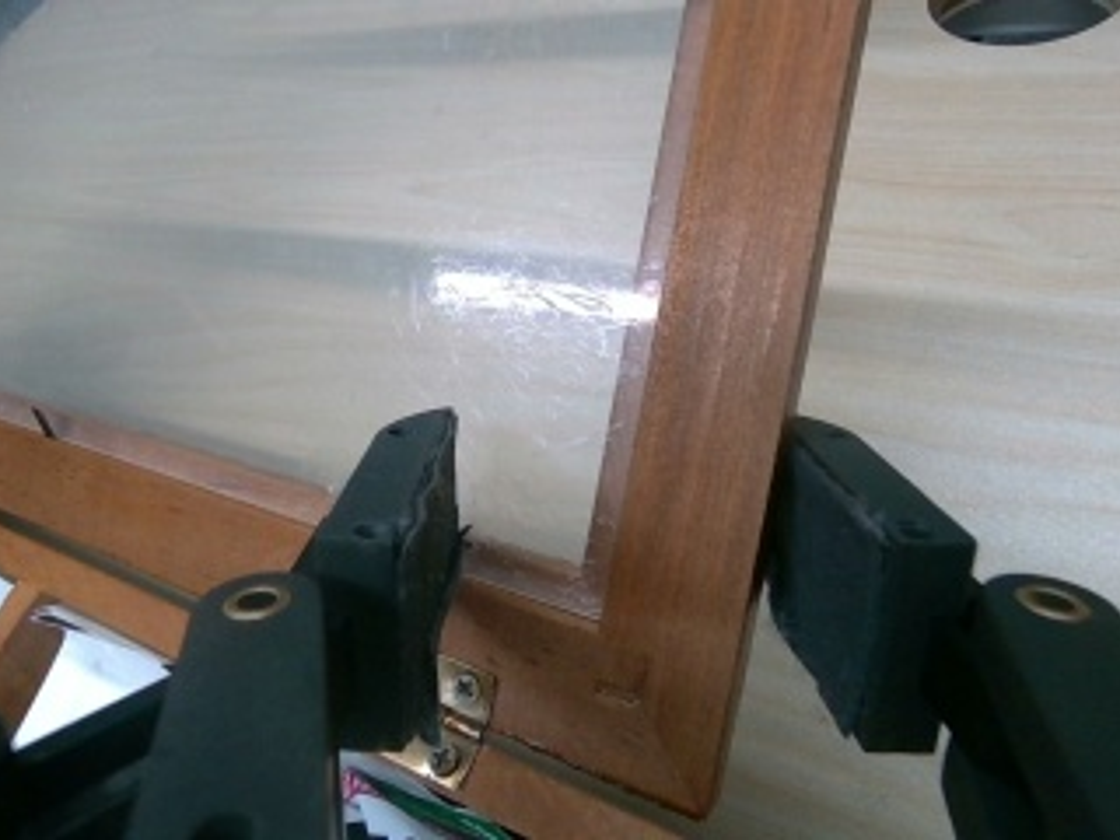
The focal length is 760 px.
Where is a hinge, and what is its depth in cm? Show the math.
Pixel: (439, 761)
Opposite edges: (421, 776), (474, 670)
Size in pixels = √((474 - 421)² + (776 - 670)²) = 119 px
Physical size ≈ 1.4 cm
Depth = focal length × physical size / size in pixels = 760 × 1.4 / 119 = 8.9 cm
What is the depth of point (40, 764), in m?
0.059
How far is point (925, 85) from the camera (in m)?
0.202
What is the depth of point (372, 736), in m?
0.077
